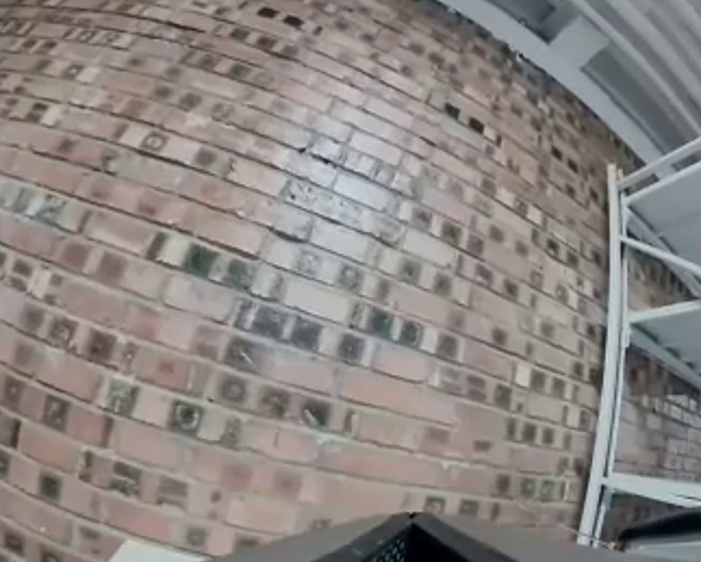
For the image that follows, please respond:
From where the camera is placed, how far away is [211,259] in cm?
55.4

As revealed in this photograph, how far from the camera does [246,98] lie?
0.670 metres

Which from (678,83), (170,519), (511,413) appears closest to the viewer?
(170,519)

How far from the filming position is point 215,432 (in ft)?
1.543

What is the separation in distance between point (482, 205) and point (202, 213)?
1.941 feet

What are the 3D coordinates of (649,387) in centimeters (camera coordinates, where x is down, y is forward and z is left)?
(31.0, 73.5, -94.6)

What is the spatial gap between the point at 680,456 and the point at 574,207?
1.019 m

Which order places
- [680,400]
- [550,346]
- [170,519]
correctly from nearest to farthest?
[170,519] < [550,346] < [680,400]

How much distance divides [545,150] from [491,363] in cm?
70.4

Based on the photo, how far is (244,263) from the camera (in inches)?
22.26

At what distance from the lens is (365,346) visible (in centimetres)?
56.9

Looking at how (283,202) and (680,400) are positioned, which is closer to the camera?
(283,202)

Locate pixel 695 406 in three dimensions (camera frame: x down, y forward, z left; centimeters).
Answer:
(45.5, 79.7, -136.5)

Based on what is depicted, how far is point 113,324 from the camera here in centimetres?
48.5

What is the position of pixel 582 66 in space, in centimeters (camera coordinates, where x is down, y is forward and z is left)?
(-100.5, 112.6, -95.4)

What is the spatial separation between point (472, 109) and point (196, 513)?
1.091m

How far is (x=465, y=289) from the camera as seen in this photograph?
65.5 centimetres

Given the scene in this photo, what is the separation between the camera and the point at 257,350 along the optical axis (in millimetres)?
526

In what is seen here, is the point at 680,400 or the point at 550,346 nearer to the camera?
the point at 550,346

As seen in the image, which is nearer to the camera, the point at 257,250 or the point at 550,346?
the point at 257,250

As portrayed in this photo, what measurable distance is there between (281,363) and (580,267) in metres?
0.807

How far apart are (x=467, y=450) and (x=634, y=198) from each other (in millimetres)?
934

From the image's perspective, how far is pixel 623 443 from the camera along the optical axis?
650mm
